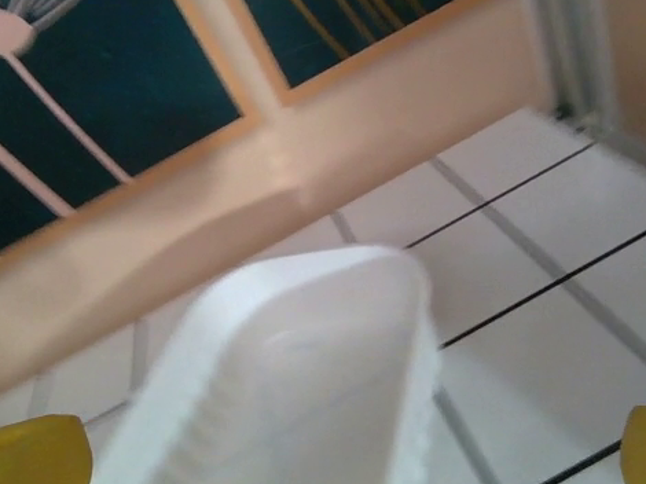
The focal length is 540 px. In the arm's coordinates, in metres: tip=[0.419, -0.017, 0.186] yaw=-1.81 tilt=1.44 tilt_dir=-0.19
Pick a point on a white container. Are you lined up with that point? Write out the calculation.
White container: at (272, 440)
Spot straight below the gripper: below the image
Error right in the image ≈ -0.124 m
Error up in the image ≈ 0.143 m
Image right, in the arm's axes = (cos(yaw), sin(yaw)) = (cos(-1.81), sin(-1.81)) = (-0.237, -0.972)
Image up, in the arm's axes = (-sin(yaw), cos(yaw)) = (0.972, -0.237)
Move = error right · image right + error up · image up = -0.124 · (-0.237, -0.972) + 0.143 · (0.972, -0.237) = (0.168, 0.087) m
Target = tip + move = (0.419, -0.017) + (0.168, 0.087) = (0.587, 0.070) m
Length of the move = √(0.168² + 0.087²) = 0.189 m
Lined up (within 0.02 m)? 0.189 ≥ 0.02, so no
